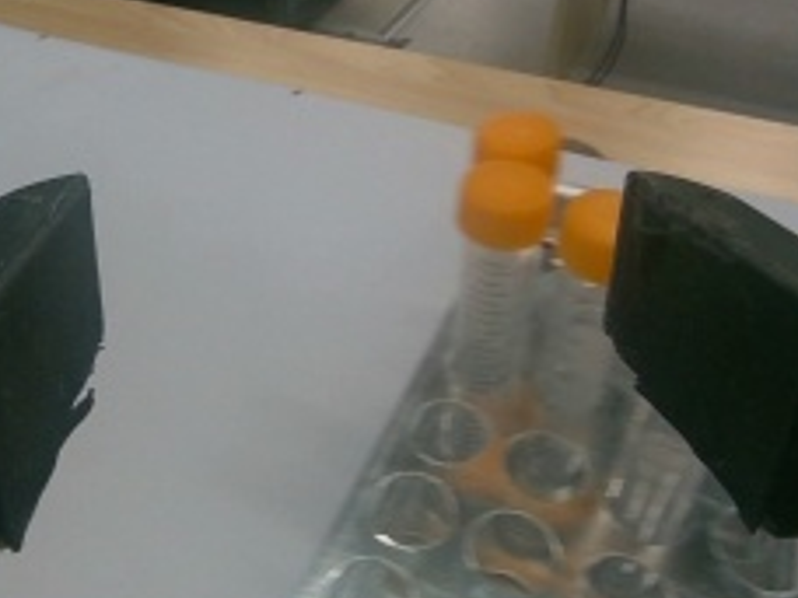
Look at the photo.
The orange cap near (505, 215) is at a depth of 16.4 cm.
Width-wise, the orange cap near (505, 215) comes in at 1.9 cm.
